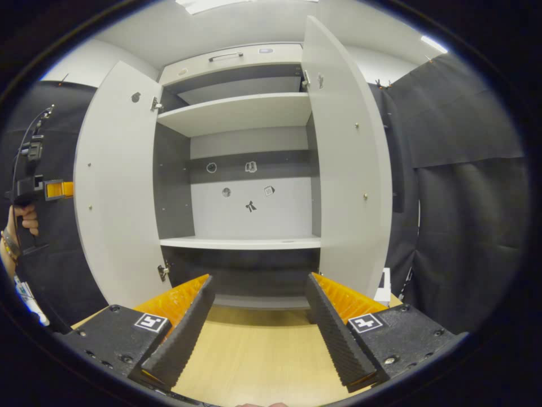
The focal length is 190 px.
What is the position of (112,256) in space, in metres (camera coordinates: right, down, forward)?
(-0.362, 0.136, 0.278)

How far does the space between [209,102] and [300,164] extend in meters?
0.421

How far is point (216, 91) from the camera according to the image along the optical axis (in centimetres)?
54.7

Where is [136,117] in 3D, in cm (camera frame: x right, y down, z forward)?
(-36.7, -27.7, 34.3)

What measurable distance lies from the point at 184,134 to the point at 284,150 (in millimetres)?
418

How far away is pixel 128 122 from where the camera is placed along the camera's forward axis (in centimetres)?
31.9

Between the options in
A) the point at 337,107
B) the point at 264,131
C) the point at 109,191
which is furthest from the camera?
the point at 264,131

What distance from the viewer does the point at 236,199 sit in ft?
2.372

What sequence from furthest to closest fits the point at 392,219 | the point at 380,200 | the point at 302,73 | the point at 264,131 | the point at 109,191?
the point at 392,219 → the point at 264,131 → the point at 302,73 → the point at 109,191 → the point at 380,200

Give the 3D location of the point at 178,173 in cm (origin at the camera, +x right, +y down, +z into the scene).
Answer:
(-34.7, -12.9, 60.9)

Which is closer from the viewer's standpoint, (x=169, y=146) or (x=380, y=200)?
(x=380, y=200)

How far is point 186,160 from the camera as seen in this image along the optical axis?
0.668m

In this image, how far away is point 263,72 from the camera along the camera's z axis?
44.4 cm

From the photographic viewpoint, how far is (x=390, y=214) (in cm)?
15.1

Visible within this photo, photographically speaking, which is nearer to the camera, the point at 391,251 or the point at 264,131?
the point at 264,131

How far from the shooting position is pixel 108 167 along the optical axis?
281 mm

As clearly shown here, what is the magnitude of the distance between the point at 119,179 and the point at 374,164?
497mm

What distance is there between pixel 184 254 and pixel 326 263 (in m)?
0.502

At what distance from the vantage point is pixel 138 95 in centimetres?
32.2

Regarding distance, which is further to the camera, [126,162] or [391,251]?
[391,251]

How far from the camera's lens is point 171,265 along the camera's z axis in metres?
0.500

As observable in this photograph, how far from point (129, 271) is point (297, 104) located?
0.683 meters

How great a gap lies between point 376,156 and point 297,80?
22.11 inches
